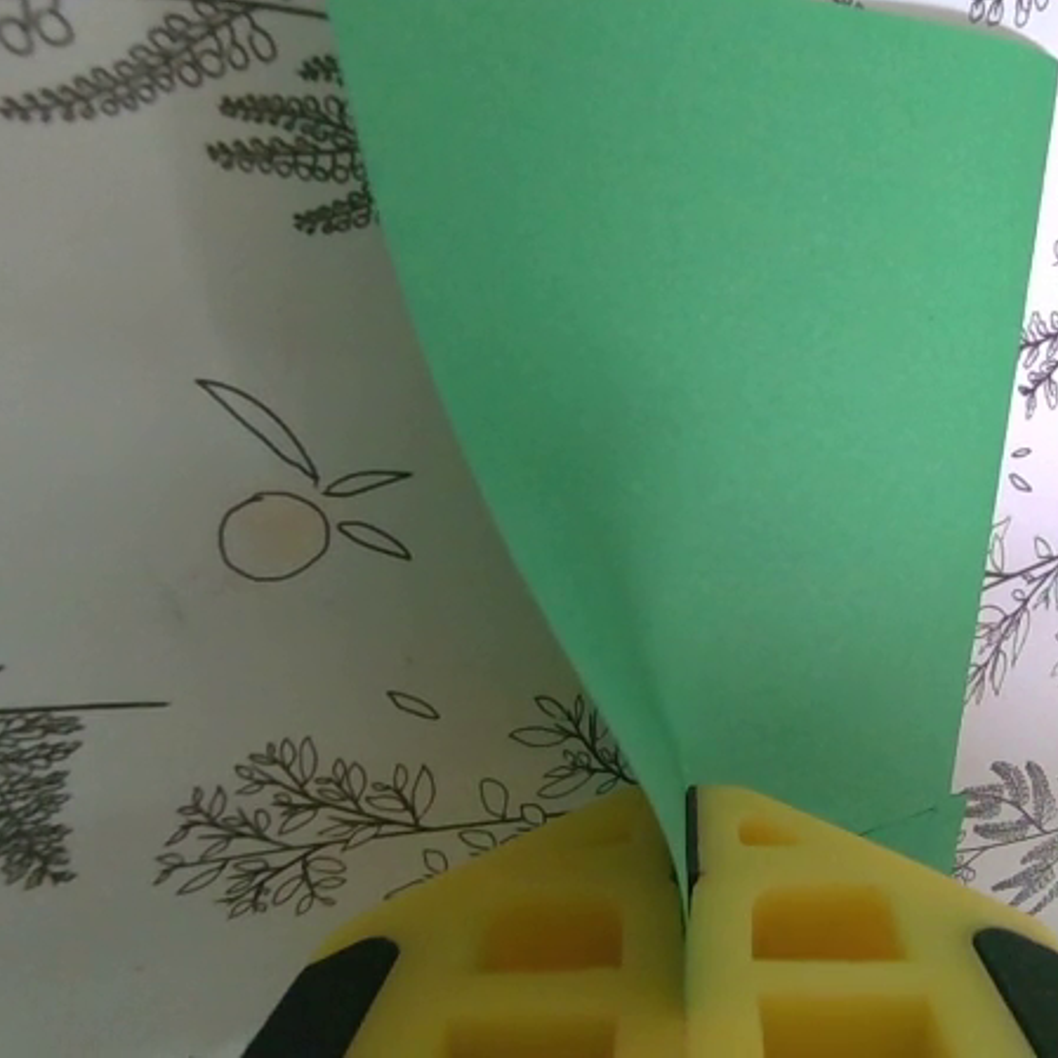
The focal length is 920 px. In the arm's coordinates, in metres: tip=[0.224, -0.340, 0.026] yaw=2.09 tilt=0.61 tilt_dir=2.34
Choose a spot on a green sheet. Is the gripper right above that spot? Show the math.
Green sheet: at (705, 375)
Where the gripper would land: (627, 776)
Gap right in the image ≈ 0.009 m
Gap up in the image ≈ 0.044 m
Image right, in the arm's axes = (cos(yaw), sin(yaw)) = (cos(2.09), sin(2.09)) = (-0.496, 0.868)
Image up, in the arm's axes = (-sin(yaw), cos(yaw)) = (-0.868, -0.496)
Move = gap right * image right + gap up * image up = 0.009 * (-0.496, 0.868) + 0.044 * (-0.868, -0.496) = (-0.043, -0.014) m
Goal = tip + move = (0.224, -0.340) + (-0.043, -0.014) = (0.181, -0.354) m
Length of the move = sqrt((-0.043)^2 + (-0.014)^2) = 0.045 m
Lined up (within 0.02 m)? 0.045 >= 0.02, so no
